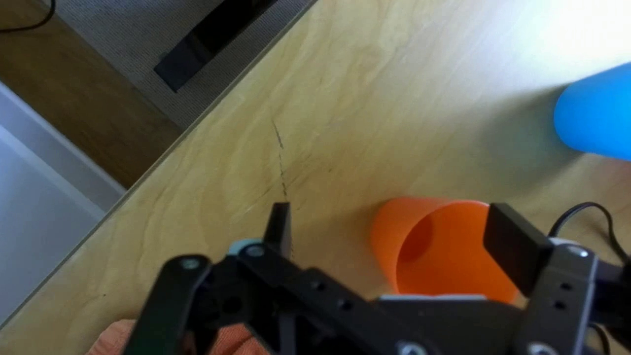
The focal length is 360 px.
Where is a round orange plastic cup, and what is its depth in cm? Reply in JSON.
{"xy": [435, 259], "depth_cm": 27.3}
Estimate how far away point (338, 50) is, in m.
0.26
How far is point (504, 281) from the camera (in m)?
0.21
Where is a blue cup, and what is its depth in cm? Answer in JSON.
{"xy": [592, 111], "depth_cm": 24.6}
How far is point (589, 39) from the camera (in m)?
0.28
